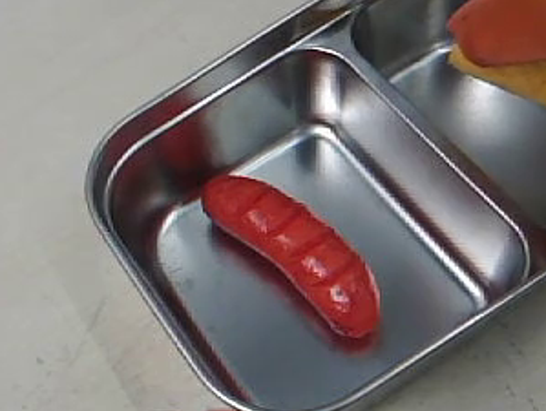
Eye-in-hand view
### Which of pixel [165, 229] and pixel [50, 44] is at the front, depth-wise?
pixel [165, 229]

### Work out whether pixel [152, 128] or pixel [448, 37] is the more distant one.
pixel [448, 37]

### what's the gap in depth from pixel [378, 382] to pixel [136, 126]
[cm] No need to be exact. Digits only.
6

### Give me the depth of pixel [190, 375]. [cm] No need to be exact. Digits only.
37

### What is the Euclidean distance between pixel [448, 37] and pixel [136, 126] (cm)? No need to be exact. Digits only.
16

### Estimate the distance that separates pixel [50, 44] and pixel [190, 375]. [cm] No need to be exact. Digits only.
21

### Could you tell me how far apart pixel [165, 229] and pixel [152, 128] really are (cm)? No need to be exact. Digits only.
5

